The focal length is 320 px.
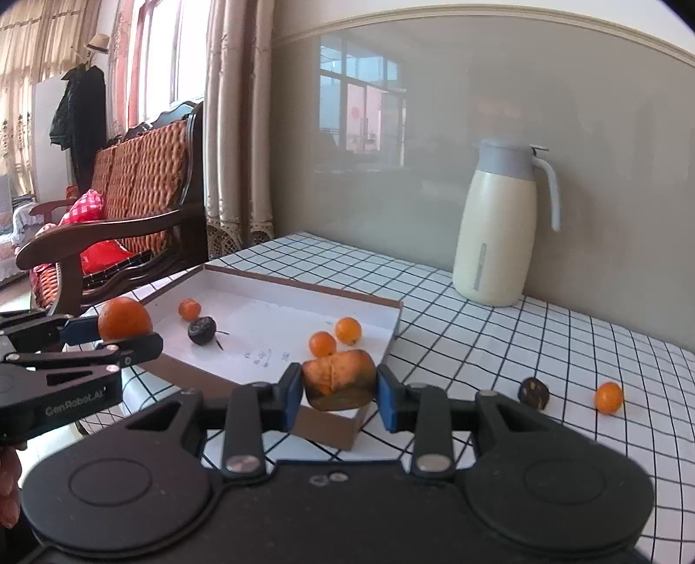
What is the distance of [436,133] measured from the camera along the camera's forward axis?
560 millimetres

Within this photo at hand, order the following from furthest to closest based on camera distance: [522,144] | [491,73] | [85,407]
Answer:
[491,73] > [522,144] > [85,407]

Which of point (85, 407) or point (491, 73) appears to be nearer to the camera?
point (85, 407)

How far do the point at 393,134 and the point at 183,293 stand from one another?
0.509 meters

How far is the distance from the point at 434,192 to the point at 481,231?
0.180 m

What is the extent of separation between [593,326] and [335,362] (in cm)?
54.1

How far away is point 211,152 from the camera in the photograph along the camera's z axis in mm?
745

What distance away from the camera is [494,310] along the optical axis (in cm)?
48.8

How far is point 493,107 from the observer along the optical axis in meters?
0.472

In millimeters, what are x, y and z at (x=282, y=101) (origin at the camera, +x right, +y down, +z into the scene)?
(-154, -516, 745)

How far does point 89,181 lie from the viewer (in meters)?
1.655

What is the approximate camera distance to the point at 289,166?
0.807 meters

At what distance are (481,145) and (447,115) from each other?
13.8 cm

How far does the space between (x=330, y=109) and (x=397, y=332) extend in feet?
1.863

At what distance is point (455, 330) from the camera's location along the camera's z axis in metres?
0.440

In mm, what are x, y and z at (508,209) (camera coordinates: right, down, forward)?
(255, -129, 434)

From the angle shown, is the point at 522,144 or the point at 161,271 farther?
the point at 161,271

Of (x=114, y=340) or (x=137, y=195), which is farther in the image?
(x=137, y=195)

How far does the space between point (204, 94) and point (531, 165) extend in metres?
0.806

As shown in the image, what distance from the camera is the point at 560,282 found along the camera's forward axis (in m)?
0.504

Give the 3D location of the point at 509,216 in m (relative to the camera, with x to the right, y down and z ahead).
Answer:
(0.258, -0.119, 0.436)

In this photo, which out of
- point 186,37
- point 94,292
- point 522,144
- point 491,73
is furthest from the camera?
point 186,37

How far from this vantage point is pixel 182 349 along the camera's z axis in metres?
0.370
